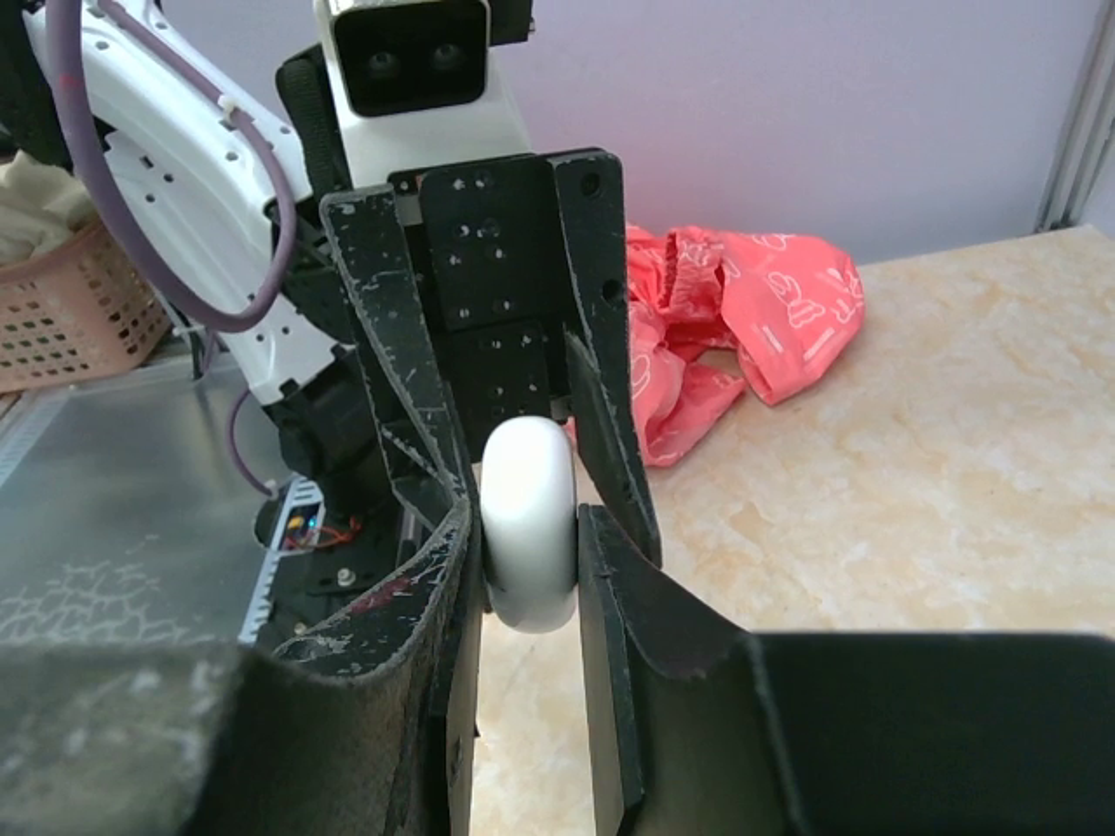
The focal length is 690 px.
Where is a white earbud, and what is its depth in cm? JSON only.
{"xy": [528, 483], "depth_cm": 13.8}
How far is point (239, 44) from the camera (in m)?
0.635
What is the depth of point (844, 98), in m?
0.697
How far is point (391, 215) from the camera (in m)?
0.194
